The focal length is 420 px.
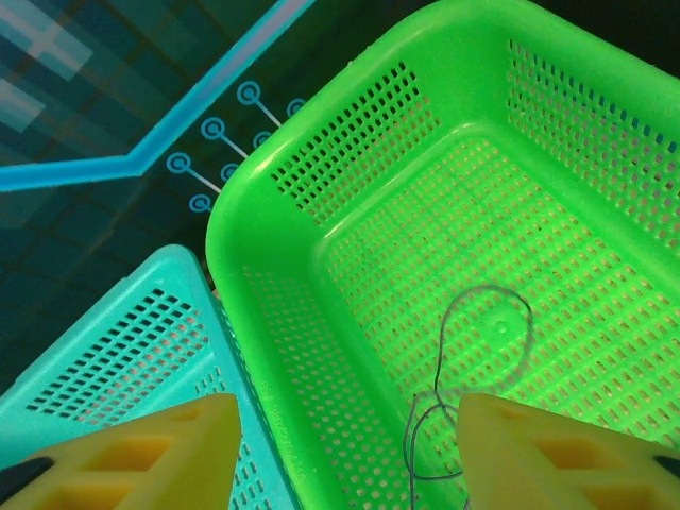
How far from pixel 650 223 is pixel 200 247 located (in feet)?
1.103

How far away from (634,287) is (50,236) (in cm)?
39.3

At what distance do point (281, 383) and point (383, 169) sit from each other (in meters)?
0.197

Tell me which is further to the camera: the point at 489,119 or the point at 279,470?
the point at 489,119

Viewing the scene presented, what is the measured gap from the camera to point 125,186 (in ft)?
0.985

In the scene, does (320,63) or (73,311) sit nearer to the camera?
(320,63)

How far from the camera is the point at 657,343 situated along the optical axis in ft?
0.776

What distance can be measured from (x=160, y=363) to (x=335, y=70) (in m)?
0.294

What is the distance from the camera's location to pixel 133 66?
25.0 cm

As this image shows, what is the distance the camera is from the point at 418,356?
0.300m

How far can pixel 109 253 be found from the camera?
33.2 cm

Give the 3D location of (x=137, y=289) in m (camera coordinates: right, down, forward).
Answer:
(-0.156, 0.023, 0.316)

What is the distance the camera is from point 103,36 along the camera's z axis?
0.232 metres

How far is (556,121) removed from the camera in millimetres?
266

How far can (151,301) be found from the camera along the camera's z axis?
332mm

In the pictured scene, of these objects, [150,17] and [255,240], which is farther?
[255,240]

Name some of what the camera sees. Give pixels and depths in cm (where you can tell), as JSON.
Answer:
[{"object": "thin strand", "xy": [442, 341]}, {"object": "green basket", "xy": [276, 319], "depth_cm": 28.2}]

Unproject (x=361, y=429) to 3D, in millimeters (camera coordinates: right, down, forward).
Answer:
(13, 108, 263)
